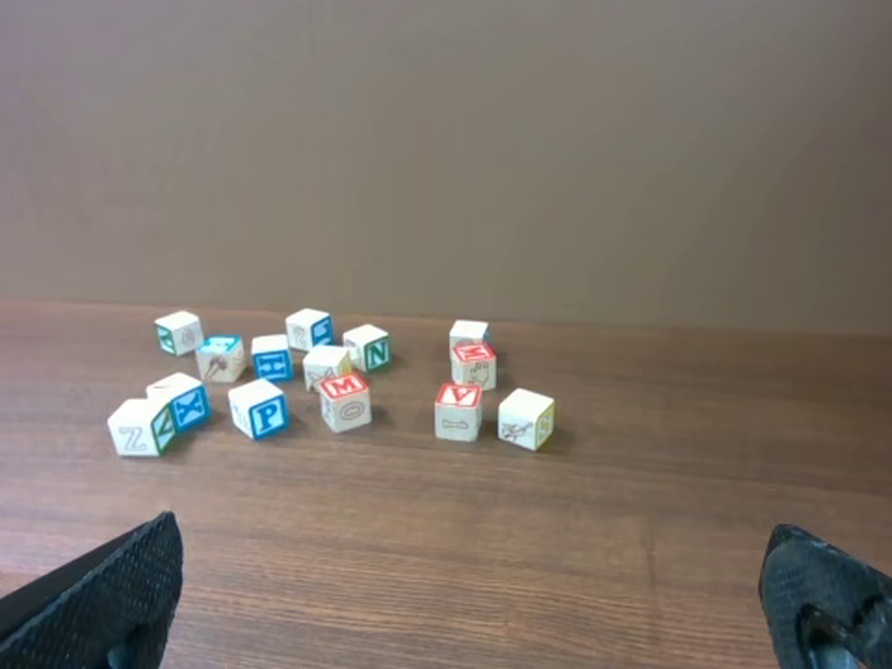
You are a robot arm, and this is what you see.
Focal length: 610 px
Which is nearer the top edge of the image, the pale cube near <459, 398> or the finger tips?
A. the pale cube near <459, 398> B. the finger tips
A

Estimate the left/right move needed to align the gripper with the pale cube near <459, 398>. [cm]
left 1.1 centimetres

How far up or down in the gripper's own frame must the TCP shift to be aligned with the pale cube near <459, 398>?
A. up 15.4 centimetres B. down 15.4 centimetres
B

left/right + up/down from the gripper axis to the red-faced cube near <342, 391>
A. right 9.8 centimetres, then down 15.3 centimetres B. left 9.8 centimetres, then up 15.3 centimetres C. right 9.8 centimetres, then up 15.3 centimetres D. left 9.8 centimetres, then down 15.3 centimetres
D

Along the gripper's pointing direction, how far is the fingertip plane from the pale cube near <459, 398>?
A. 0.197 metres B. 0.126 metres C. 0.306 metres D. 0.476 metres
C

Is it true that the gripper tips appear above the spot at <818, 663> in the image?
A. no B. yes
B

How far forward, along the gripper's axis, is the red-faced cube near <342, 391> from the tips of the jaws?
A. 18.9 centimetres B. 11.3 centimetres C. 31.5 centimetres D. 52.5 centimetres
C

